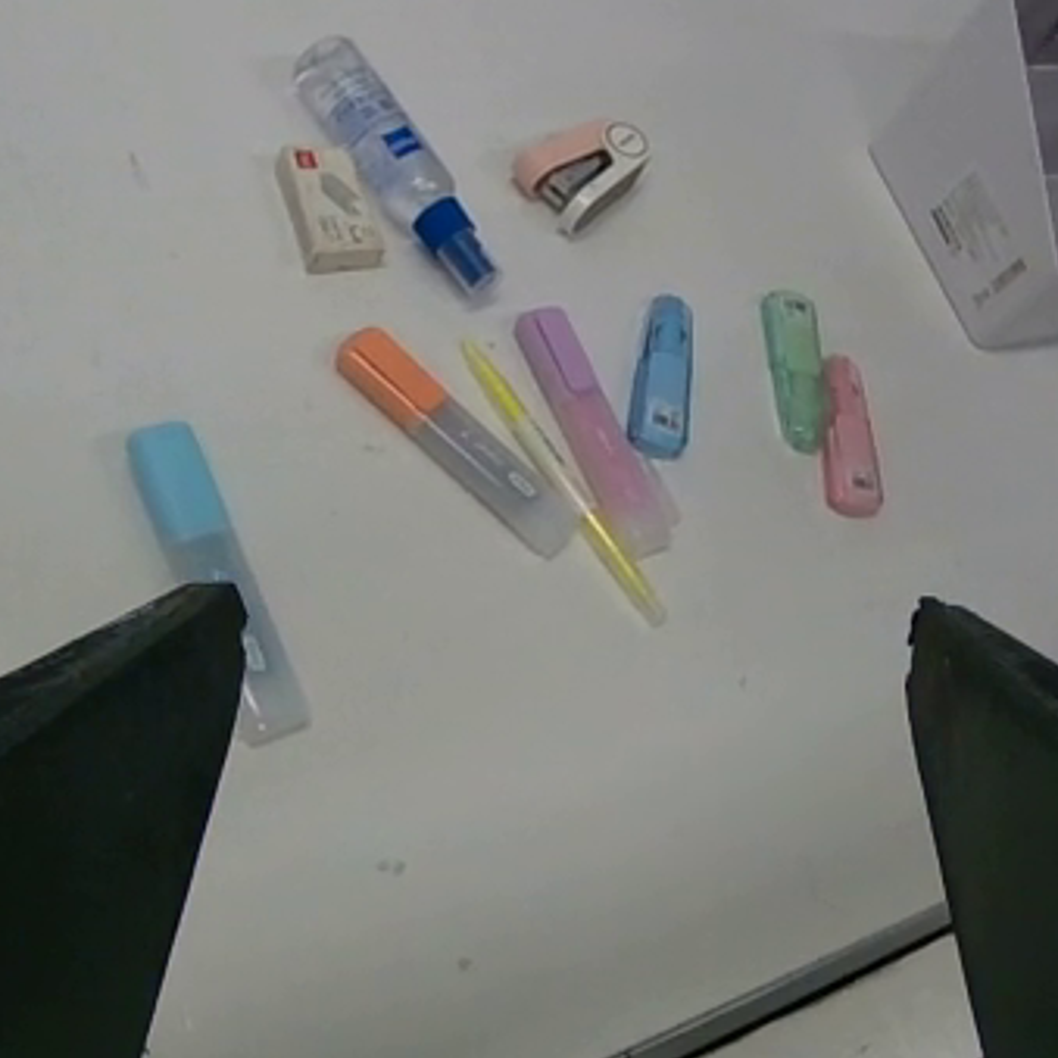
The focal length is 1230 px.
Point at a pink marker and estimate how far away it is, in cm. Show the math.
Position in the image: (622, 485)
Edge pixels: (537, 314), (656, 552)
Span in pixels = √((656 - 537)² + (552 - 314)²) = 266 px
Physical span ≈ 11.4 cm
Depth = focal length × physical span / span in pixels = 1230 × 11.4 / 266 = 52.7 cm
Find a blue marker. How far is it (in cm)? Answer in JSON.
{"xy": [656, 426], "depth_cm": 53.1}
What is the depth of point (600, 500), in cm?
51.0
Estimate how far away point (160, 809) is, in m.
0.125
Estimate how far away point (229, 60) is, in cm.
53.8
